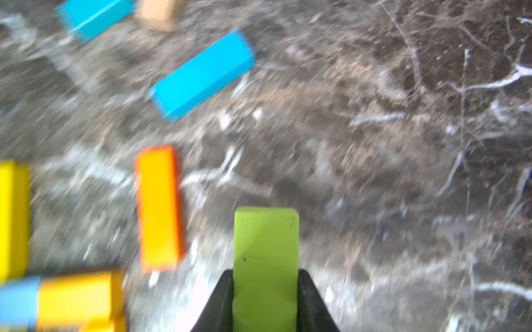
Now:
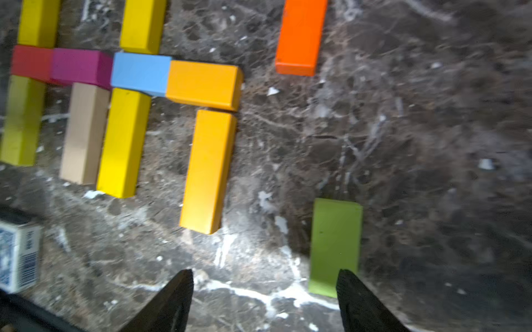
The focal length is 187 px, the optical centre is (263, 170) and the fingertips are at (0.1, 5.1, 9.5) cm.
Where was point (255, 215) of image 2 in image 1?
out of view
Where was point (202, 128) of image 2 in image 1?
out of view
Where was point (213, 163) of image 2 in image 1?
out of view
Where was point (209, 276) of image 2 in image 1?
out of view
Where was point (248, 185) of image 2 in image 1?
out of view
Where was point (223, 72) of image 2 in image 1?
[97, 285]
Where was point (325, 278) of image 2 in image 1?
out of view
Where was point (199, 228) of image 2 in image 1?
out of view
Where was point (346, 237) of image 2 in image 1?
out of view
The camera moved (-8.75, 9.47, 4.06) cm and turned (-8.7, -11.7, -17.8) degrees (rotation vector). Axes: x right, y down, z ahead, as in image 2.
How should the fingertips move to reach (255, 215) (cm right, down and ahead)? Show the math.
Match in image 1: out of view, so can't triangulate
Depth ≈ 15.5 cm
Right of the camera ≈ -0.7 cm
Down from the camera ≈ 3.5 cm
Offset = (right, down, depth) − fingertips = (-0.7, 3.5, 15.5) − (0.1, 5.1, 9.5) = (-0.8, -1.6, 6.0) cm
Between the fingers? no
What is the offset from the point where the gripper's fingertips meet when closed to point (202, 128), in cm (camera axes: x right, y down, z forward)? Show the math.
Match in image 1: out of view, so can't triangulate
Depth ≈ 14.9 cm
Right of the camera ≈ -4.8 cm
Down from the camera ≈ -3.1 cm
Offset = (right, down, depth) − fingertips = (-4.8, -3.1, 14.9) − (0.1, 5.1, 9.5) = (-4.9, -8.2, 5.4) cm
Between the fingers? no
